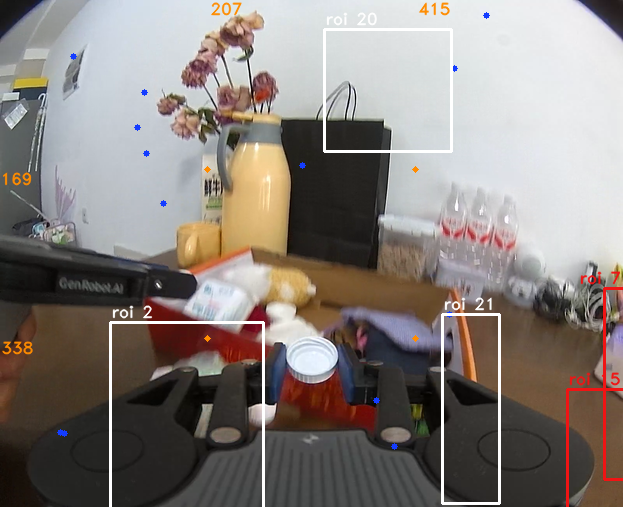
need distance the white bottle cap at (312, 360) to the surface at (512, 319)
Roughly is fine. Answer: approx. 51 cm
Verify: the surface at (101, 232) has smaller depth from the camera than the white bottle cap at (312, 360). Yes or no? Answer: no
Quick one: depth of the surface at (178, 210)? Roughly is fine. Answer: approx. 94 cm
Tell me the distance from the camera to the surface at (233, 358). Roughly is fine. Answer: approx. 24 cm
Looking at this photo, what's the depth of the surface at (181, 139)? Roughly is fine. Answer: approx. 85 cm
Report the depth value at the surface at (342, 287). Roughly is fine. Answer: approx. 43 cm
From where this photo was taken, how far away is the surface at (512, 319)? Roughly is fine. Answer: approx. 45 cm
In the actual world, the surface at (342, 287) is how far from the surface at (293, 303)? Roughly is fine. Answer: approx. 8 cm
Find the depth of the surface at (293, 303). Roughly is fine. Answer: approx. 40 cm
